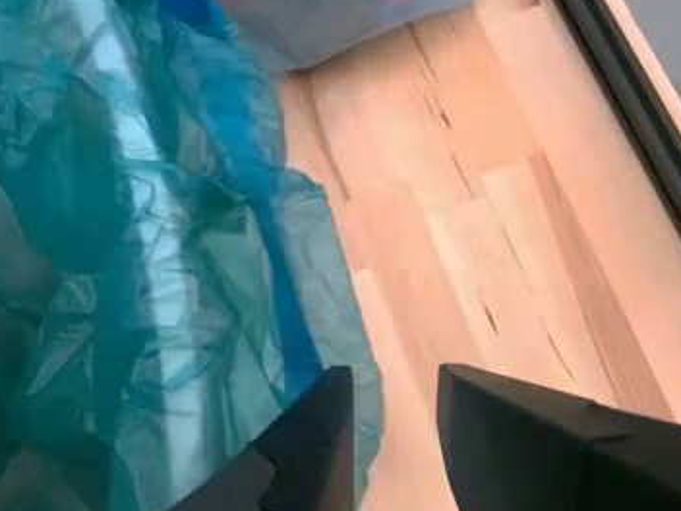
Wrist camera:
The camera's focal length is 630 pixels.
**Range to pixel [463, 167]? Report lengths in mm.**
408 mm.

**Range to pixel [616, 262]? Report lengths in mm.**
382 mm.

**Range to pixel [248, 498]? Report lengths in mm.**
61 mm.

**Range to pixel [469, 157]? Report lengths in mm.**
410 mm.

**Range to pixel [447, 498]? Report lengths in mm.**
349 mm.

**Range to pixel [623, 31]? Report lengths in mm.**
415 mm.

